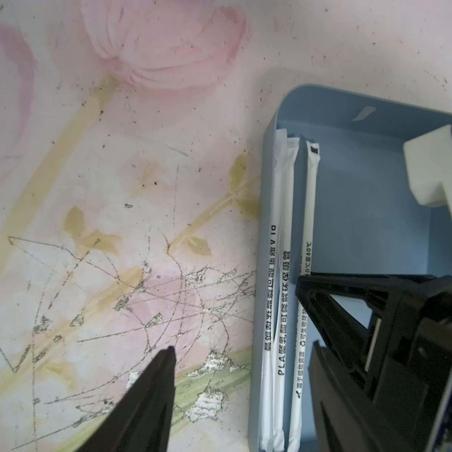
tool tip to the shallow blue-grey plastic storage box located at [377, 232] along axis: 12.9 centimeters
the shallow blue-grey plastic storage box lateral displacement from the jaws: Right 11.5 centimeters
